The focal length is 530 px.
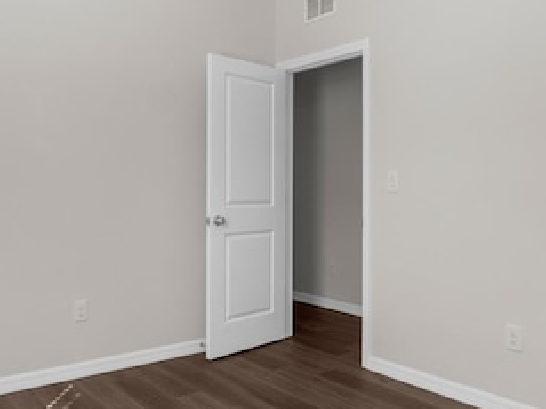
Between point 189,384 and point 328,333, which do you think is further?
point 328,333

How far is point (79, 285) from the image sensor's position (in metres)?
3.16

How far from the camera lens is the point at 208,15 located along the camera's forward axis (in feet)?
12.4

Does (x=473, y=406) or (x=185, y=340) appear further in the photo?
(x=185, y=340)

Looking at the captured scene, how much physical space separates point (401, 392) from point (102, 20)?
289 centimetres

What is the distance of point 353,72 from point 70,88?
9.22 feet

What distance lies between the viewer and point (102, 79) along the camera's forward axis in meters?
3.23

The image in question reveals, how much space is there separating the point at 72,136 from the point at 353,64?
9.44 feet

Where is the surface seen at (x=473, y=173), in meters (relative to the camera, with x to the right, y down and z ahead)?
(1.08, -0.18, 3.03)

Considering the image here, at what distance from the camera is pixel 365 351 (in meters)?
3.55

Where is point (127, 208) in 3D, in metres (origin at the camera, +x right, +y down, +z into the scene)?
(-0.96, 0.03, 3.37)

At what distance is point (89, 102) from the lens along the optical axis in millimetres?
3182

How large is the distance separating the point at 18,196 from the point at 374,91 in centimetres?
229

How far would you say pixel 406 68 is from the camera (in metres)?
3.32

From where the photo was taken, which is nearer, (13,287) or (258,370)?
(13,287)

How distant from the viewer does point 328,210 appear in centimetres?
530

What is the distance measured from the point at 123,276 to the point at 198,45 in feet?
5.62

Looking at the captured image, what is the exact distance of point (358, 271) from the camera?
5037 mm

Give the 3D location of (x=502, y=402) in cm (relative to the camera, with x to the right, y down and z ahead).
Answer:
(117, 102, 291)

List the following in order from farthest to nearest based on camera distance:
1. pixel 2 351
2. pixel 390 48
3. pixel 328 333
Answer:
pixel 328 333 → pixel 390 48 → pixel 2 351

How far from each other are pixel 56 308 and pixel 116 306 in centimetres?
40

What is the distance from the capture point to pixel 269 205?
13.0 ft

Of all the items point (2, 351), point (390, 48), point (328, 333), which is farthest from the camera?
point (328, 333)
